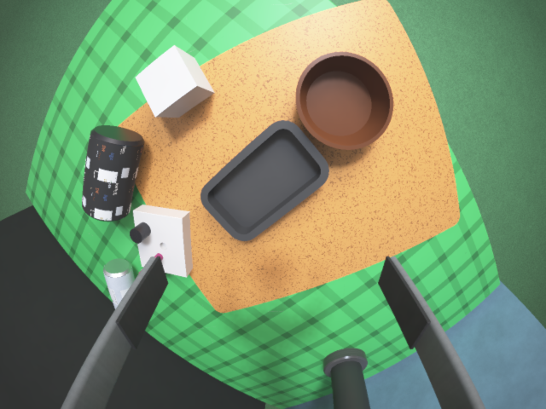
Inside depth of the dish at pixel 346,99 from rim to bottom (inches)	1.3
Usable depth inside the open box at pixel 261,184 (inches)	0.8
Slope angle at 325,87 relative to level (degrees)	0
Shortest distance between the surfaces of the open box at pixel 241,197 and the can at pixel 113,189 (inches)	3.7
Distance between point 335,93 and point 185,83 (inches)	6.3
